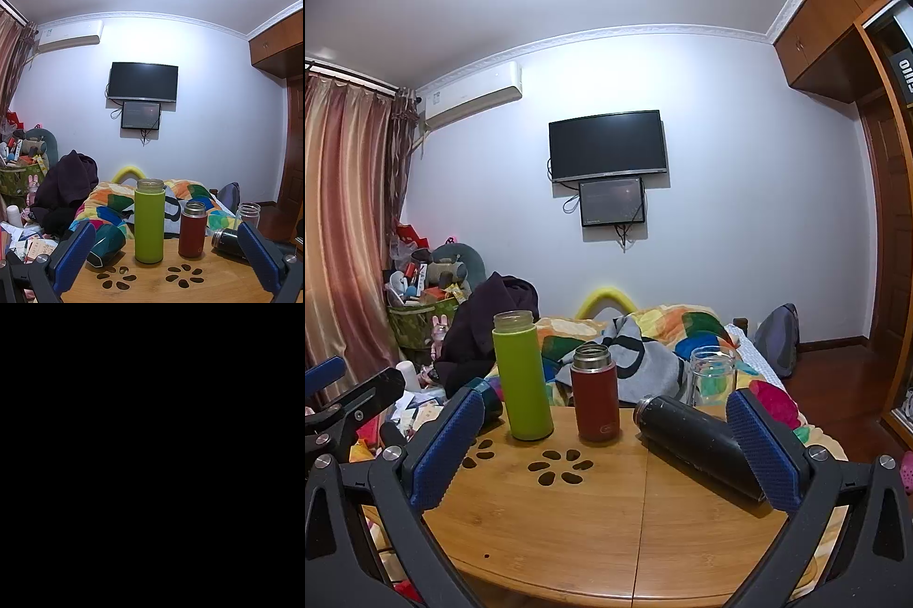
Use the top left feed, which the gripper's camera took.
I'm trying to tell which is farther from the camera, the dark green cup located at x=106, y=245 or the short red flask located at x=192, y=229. The short red flask
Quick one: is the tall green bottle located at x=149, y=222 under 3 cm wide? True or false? False
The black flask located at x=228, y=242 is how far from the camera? 35.5 cm
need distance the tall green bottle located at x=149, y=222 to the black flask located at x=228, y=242 18.9 cm
